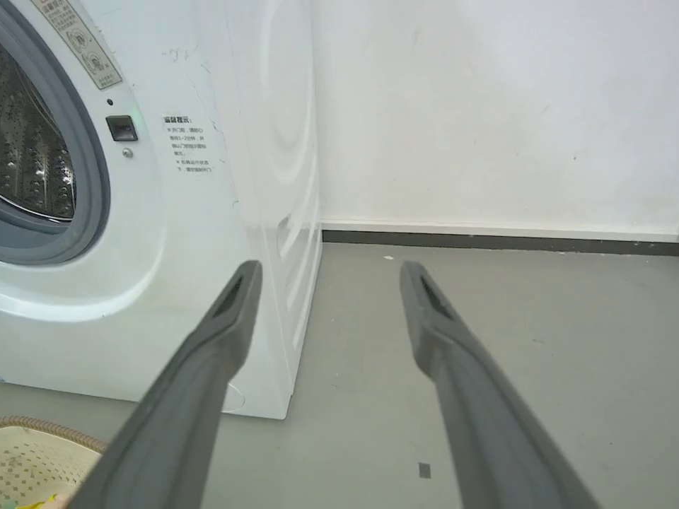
camera-to-spot at pixel (600, 182) distance (inches) ... 31.4
the washing machine at (107, 232) camera range (inches) ... 14.5
the washing machine at (107, 232) to the basket at (13, 459) straight line (inches) ... 14.6
distance from the spot at pixel (512, 324) to the spot at pixel (320, 424) (inches) ... 17.3
